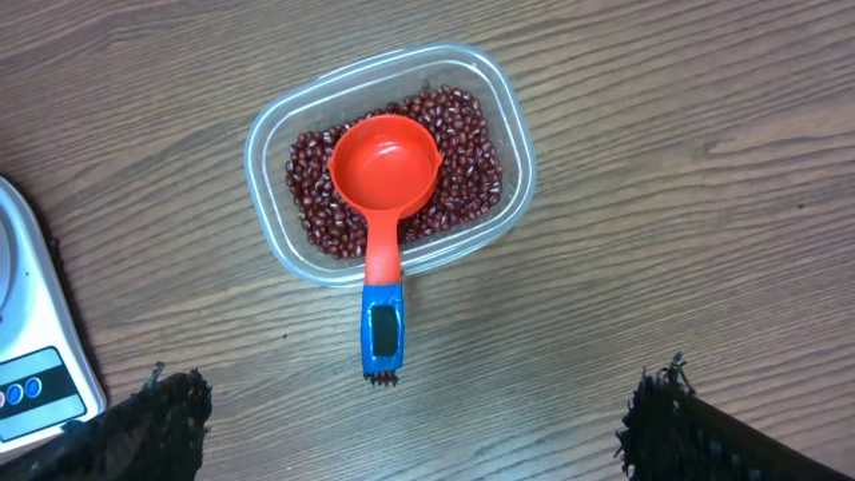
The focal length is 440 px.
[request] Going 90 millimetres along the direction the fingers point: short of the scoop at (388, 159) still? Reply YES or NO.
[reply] YES.
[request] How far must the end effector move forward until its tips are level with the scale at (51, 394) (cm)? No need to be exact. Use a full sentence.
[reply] The forward offset of the scale at (51, 394) from the gripper's fingertips along the gripper's axis is 16 centimetres.
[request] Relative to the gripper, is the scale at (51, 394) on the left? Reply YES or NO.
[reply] YES.
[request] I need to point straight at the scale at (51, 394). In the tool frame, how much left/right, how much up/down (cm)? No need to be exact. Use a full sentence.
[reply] The sideways and vertical offset from the gripper's axis to the scale at (51, 394) is 27 centimetres left and 16 centimetres down.
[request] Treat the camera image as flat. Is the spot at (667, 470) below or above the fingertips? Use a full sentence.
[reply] In the camera image, the spot at (667, 470) is below the fingertips.
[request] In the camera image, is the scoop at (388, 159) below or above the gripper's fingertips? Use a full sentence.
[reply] In the camera image, the scoop at (388, 159) is above the gripper's fingertips.
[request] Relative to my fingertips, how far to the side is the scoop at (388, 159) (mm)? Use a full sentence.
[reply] To line the gripper up with the scoop at (388, 159), it needs to move 24 millimetres left.
